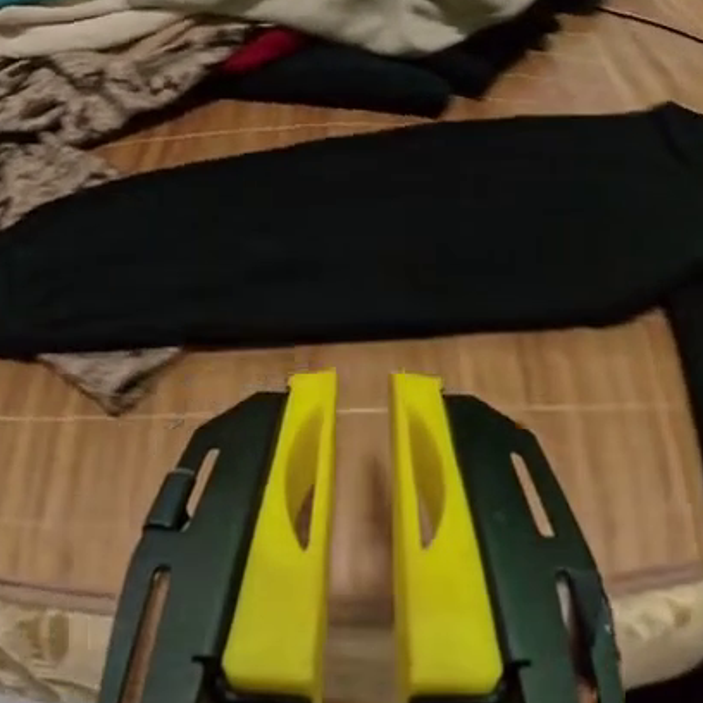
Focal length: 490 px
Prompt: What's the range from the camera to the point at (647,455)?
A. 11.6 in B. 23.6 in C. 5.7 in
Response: A

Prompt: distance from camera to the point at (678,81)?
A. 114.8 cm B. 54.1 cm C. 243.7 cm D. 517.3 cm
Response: B

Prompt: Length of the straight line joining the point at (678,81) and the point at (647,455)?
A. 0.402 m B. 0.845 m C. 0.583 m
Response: C

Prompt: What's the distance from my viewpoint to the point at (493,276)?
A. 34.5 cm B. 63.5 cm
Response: A

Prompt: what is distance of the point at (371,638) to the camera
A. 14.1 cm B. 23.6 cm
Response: B

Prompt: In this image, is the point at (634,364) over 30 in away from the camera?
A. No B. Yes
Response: A

